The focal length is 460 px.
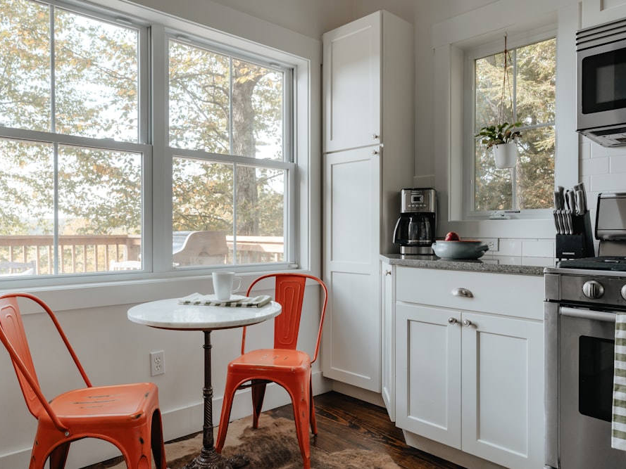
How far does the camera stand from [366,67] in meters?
2.85

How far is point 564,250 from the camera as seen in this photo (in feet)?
6.72

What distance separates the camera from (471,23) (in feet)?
8.93

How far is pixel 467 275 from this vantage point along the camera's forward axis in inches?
80.5

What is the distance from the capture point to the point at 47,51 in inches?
83.6

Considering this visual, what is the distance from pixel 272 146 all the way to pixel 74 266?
56.5 inches

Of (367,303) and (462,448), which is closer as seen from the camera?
(462,448)

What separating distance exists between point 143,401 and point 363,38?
238 centimetres

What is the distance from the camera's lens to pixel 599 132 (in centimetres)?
201

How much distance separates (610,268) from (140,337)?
2.04 metres

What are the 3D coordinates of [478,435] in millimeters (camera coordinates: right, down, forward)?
(714, 870, 2009)

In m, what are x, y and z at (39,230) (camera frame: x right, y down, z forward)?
(-1.27, -0.02, 2.12)

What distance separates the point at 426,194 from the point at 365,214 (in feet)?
1.27

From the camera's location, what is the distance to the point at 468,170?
2.89 meters

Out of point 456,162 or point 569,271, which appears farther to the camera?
point 456,162

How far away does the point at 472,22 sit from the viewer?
107 inches

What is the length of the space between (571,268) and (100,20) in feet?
7.90

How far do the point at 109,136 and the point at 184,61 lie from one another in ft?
2.11

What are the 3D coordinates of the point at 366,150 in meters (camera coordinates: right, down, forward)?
(0.33, -0.52, 2.85)

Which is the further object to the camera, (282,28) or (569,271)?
(282,28)

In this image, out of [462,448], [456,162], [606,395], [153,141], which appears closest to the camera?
[606,395]

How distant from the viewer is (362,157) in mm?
2870

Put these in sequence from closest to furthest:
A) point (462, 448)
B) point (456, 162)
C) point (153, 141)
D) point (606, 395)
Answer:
point (606, 395)
point (462, 448)
point (153, 141)
point (456, 162)
